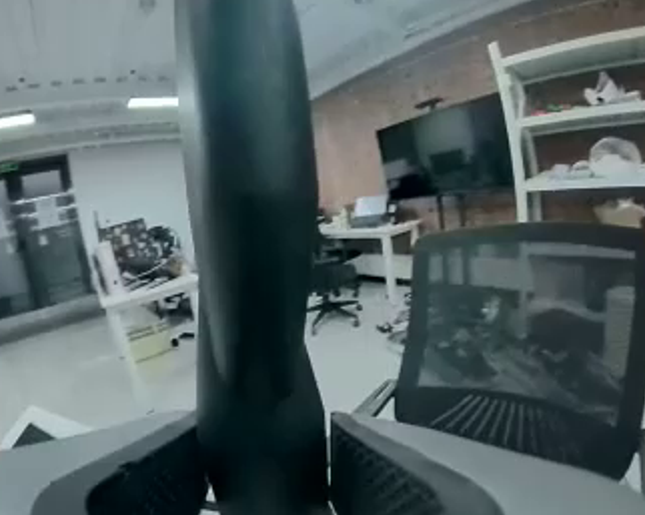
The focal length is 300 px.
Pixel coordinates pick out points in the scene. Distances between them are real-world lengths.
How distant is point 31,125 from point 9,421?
390.8 centimetres

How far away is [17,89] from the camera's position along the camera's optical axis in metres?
2.071

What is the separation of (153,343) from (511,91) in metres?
3.744

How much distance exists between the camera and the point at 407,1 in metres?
2.607

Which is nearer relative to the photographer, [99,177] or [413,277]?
[413,277]

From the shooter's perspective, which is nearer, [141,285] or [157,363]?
[141,285]

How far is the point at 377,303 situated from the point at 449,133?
1804 mm

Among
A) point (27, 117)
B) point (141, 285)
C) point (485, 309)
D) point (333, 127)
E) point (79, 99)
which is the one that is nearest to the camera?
point (485, 309)

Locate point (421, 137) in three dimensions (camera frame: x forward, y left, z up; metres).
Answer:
(2.771, -0.953, 1.123)

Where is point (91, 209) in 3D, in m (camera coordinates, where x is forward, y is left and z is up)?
(4.146, 3.833, 0.853)

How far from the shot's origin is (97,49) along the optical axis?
2135 millimetres

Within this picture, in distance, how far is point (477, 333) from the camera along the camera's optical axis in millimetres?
620

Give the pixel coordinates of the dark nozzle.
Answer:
[247,189]

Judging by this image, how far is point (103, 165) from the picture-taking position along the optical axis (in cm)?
423.1

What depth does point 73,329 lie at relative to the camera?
134.23 inches

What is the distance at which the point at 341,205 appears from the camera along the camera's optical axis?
4.274 meters

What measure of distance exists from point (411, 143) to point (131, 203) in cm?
451.3

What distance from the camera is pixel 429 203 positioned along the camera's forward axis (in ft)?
10.854
